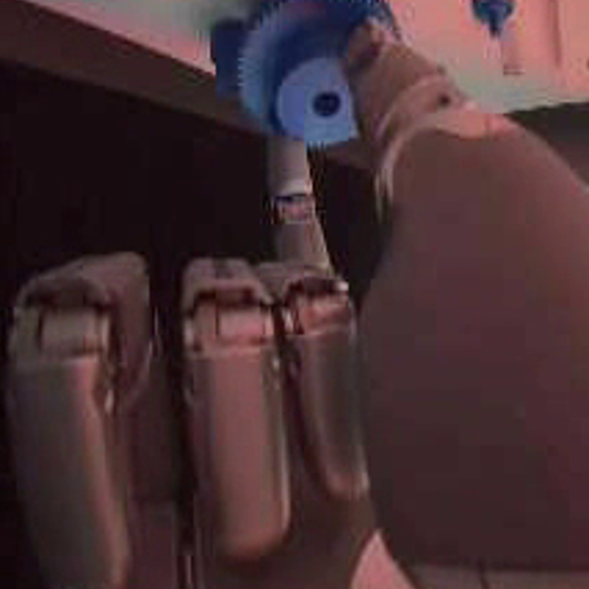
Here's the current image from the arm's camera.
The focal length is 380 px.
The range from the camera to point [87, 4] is 120 mm.
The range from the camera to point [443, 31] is 129 mm.
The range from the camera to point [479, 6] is 87 mm.
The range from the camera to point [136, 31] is 142 mm.
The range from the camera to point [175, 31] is 143 mm.
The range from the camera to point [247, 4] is 123 mm.
